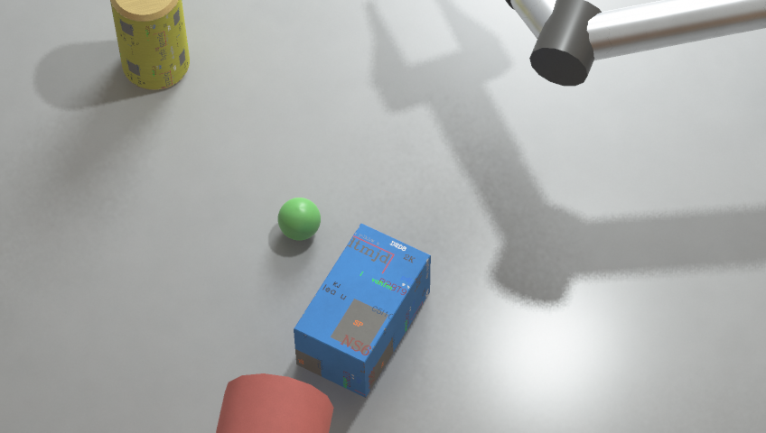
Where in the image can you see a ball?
(299, 218)

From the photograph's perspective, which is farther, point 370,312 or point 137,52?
point 137,52

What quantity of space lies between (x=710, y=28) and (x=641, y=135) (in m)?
0.248

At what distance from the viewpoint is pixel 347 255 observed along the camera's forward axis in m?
2.094

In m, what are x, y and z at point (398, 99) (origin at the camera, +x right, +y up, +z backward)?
(0.015, 0.113, -2.263)

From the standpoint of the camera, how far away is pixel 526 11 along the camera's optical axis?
6.720ft

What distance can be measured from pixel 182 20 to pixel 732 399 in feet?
2.039

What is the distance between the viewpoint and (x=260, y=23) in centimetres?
231.1

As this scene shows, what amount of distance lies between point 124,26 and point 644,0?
20.45 inches

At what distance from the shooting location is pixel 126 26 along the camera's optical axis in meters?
2.185

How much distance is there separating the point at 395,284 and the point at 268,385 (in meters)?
0.507

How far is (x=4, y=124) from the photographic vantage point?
2.251 metres

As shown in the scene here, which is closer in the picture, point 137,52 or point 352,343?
point 352,343

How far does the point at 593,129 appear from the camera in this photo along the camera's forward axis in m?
2.244

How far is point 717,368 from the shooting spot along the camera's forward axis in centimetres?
211.1

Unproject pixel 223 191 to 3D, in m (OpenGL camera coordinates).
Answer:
(-0.150, 0.023, -2.211)

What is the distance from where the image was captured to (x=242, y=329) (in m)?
2.135
